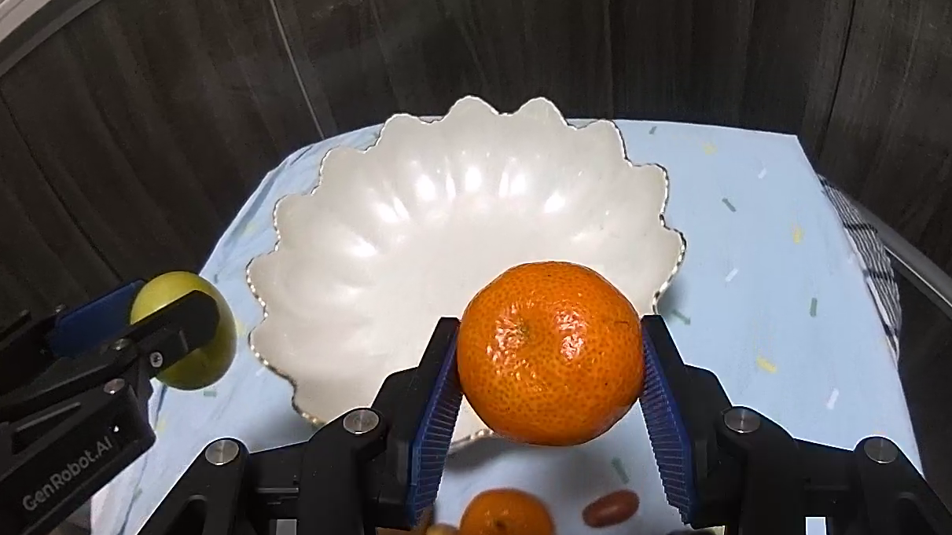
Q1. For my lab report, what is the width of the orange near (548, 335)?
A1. 4.1cm

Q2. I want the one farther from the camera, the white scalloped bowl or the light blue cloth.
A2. the white scalloped bowl

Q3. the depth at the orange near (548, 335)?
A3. 9.5cm

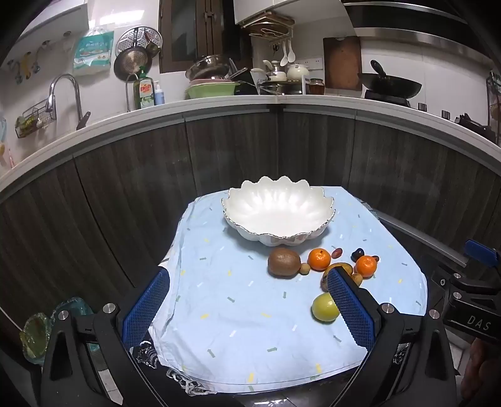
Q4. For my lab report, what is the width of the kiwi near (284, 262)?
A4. 6.1cm

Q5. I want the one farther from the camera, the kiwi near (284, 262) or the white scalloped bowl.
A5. the white scalloped bowl

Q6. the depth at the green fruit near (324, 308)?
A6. 24.2cm

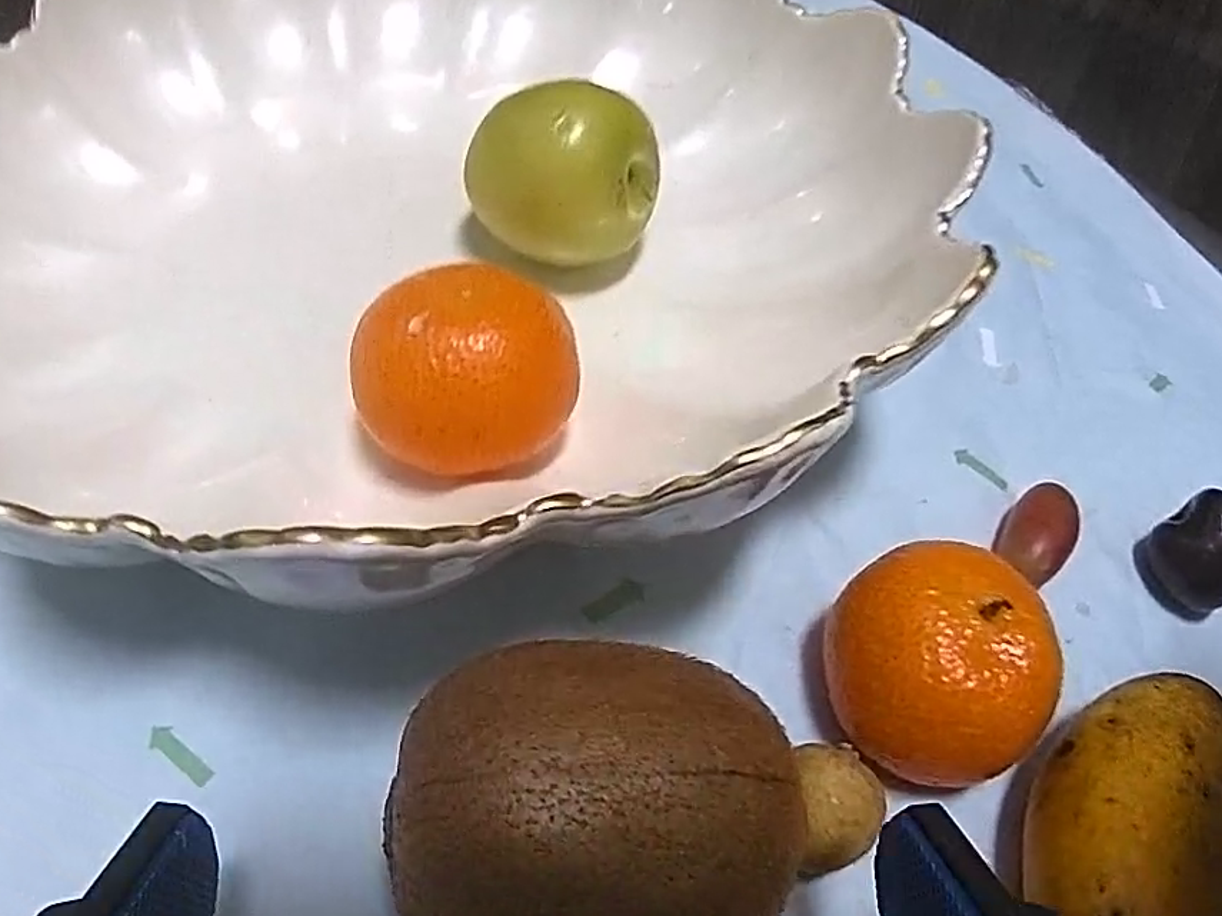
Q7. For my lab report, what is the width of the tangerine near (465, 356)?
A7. 4.3cm

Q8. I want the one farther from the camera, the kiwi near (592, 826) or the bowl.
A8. the bowl

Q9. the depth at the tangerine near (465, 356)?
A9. 15.4cm

